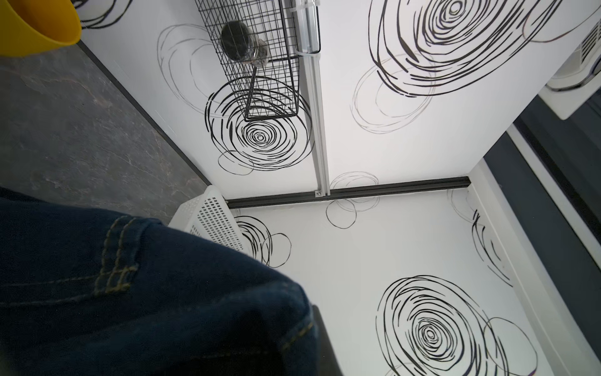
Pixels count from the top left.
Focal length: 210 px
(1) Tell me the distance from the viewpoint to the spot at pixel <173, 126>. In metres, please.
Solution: roughly 0.581 m
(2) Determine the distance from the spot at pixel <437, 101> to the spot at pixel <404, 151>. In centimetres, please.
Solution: roughly 17.1 cm
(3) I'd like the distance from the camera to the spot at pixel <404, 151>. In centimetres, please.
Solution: roughly 64.8 cm
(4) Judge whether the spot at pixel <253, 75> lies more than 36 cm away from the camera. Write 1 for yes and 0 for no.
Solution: 1
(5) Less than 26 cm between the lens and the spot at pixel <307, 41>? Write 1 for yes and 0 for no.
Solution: 0
